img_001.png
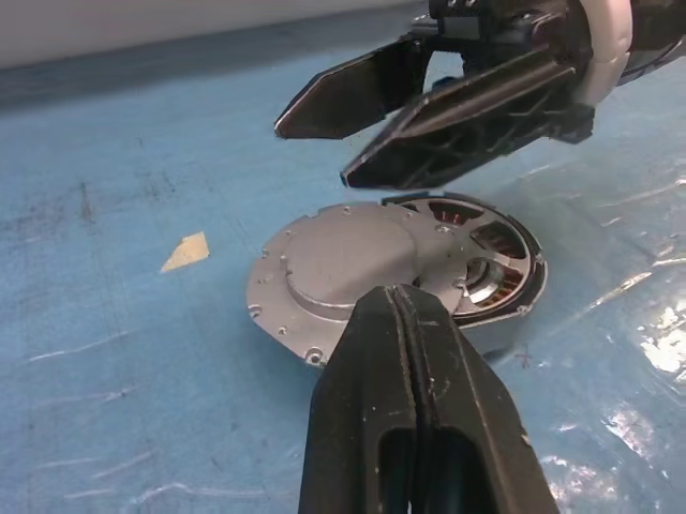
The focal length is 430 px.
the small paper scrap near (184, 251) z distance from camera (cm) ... 25.1
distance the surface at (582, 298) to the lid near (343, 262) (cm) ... 14.2
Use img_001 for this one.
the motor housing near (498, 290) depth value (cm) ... 18.1
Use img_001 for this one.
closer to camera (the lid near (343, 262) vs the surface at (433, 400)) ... surface at (433, 400)
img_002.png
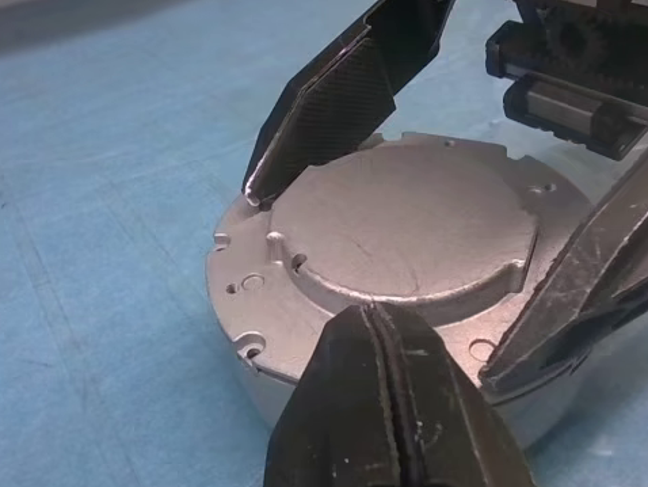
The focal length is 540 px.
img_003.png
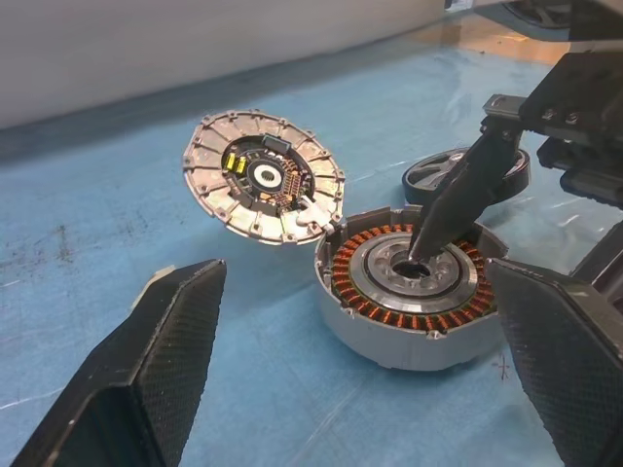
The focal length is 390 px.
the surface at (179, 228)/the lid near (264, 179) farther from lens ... surface at (179, 228)
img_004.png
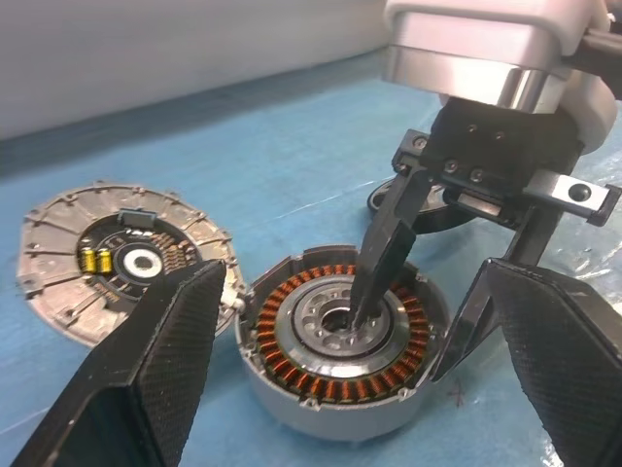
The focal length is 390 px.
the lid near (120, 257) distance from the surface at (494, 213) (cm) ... 15.4
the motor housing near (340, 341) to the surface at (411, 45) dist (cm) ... 11.6
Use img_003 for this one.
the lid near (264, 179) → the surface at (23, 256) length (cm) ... 19.9
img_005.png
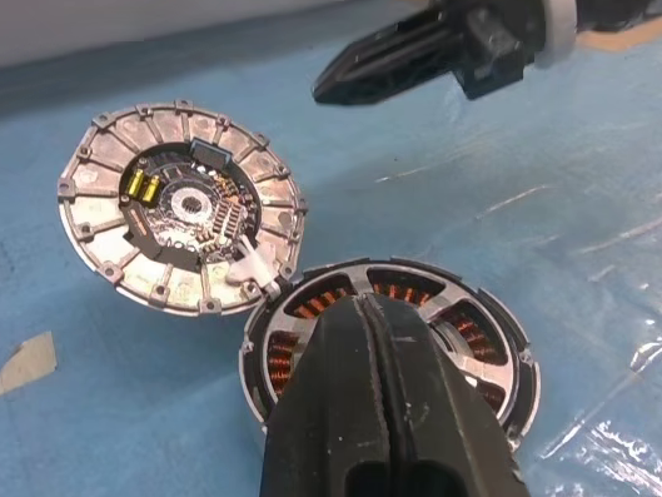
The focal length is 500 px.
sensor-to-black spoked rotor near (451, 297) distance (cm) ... 18.0
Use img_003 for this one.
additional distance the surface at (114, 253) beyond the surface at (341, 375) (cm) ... 8.7
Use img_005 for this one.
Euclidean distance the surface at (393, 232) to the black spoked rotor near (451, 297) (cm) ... 10.0
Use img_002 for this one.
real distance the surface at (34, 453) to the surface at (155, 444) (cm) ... 3.3
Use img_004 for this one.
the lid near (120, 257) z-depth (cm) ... 16.3
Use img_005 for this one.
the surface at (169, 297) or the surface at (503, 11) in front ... surface at (169, 297)
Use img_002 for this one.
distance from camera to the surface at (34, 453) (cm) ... 13.6
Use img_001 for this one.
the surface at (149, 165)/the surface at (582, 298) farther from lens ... surface at (149, 165)
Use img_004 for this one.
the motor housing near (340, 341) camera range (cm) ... 16.6
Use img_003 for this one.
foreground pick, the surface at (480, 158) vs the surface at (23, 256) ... surface at (480, 158)
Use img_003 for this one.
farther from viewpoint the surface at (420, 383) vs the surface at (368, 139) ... surface at (368, 139)
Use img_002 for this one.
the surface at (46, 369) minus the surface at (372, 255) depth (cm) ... 4.4
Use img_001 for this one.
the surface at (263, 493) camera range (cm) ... 15.4
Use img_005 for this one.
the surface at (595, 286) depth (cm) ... 24.7
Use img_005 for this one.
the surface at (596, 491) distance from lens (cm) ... 16.5
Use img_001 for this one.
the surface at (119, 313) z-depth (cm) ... 21.7
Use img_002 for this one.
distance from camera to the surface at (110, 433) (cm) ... 13.9
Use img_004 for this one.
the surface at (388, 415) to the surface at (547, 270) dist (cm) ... 9.5
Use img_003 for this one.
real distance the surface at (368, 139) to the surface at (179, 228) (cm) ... 21.4
